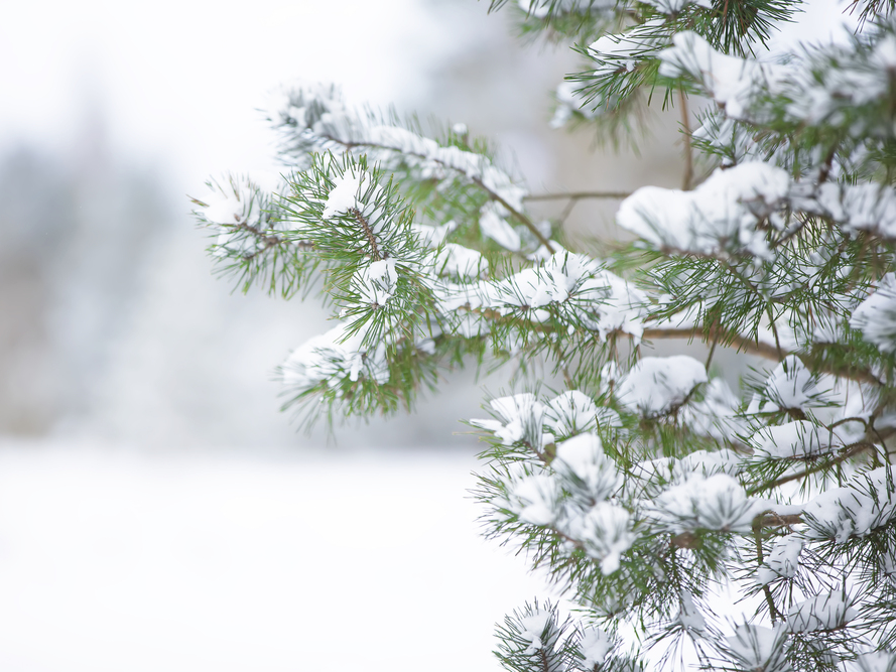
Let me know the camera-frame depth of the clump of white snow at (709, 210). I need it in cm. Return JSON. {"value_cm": 61.6}
